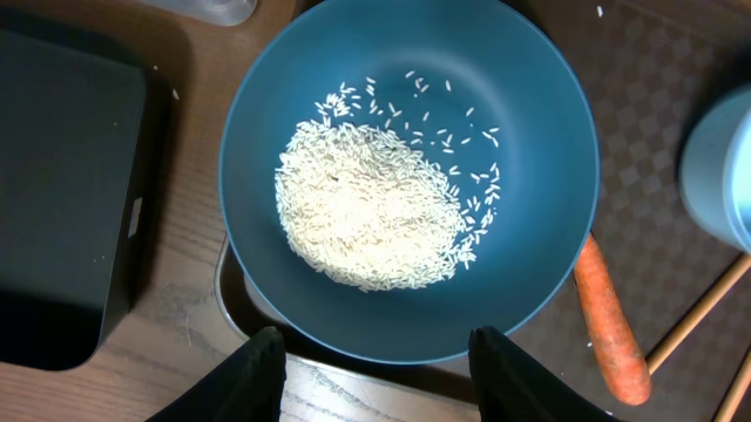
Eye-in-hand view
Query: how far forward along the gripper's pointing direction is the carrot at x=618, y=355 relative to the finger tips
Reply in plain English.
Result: That'd be 4.4 inches.
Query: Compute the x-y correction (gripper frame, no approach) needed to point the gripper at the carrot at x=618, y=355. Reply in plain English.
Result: To center the carrot at x=618, y=355 on the tool axis, the gripper moves 6.3 inches right and 4.8 inches down.
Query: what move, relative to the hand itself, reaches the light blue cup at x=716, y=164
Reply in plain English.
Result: 7.7 inches right, 0.0 inches up and 5.4 inches forward from the fingertips.
